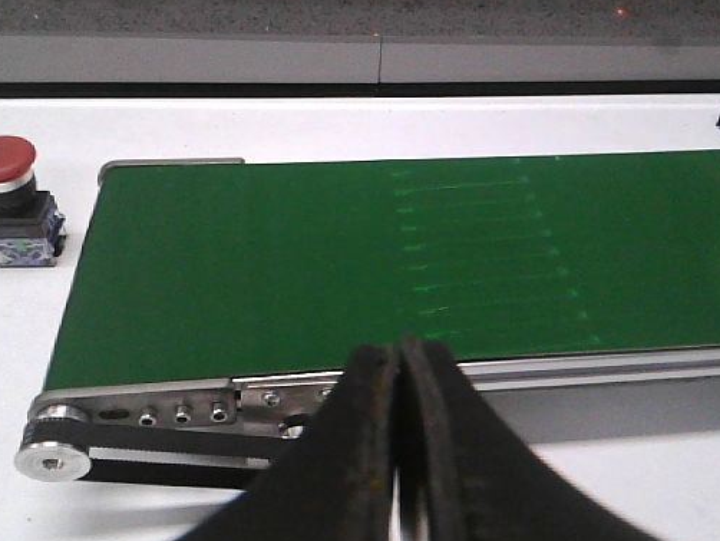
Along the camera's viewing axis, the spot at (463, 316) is 0.33 metres out.
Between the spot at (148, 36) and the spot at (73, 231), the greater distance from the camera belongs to the spot at (148, 36).
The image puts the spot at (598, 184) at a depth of 0.41 metres.
